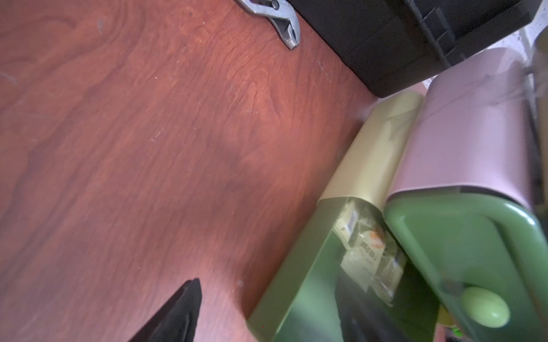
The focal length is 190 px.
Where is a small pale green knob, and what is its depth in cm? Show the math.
Position in the image: (486, 307)
Endpoints: (477, 322), (492, 292)
Span in pixels = √((492 - 477)² + (322 - 292)²) = 34 px
Actual span ≈ 2.4 cm
Distance from the camera = focal length × actual span / span in pixels = 190 × 2.4 / 34 = 13.4 cm
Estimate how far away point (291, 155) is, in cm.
21.6
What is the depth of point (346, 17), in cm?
23.4
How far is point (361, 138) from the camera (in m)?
0.241
